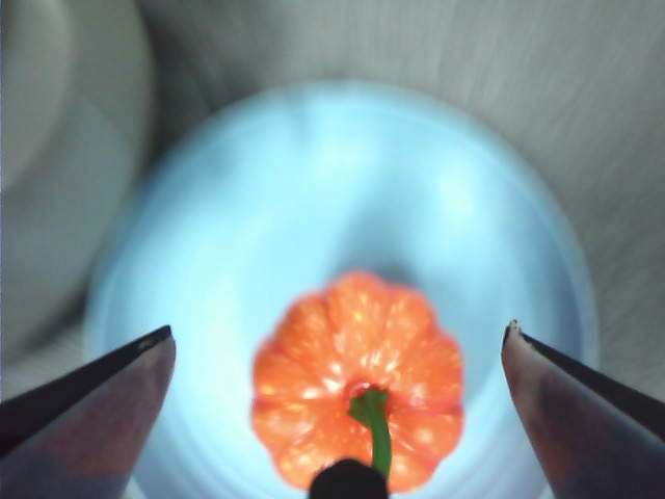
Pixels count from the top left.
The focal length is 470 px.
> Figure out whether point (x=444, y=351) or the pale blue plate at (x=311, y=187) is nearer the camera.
point (x=444, y=351)
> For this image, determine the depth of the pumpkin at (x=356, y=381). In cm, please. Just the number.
15.4
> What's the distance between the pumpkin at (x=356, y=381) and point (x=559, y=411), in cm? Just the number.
6.6
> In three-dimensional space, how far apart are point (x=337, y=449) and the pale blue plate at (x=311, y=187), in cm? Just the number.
11.7
